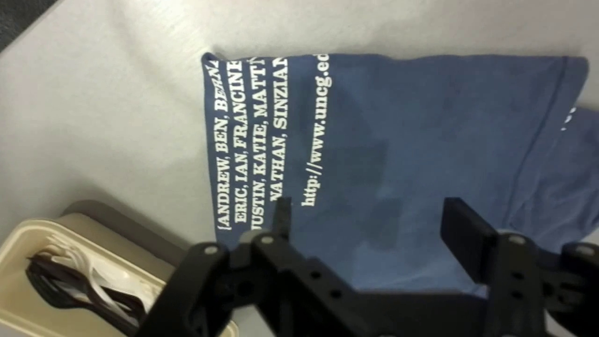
Estimate the distance that separates the beige tray at pixel 25,229 and the spot at pixel 134,21.
196 millimeters
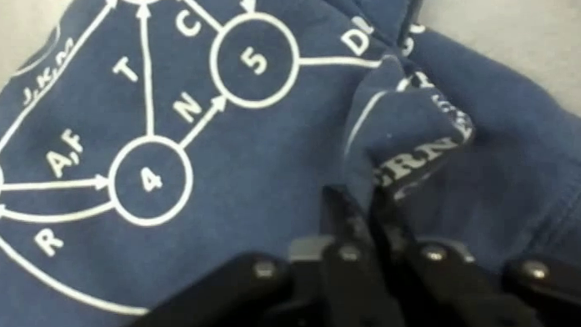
Estimate the distance that separates the blue t-shirt at pixel 237,179 and the spot at pixel 573,151.
99 millimeters
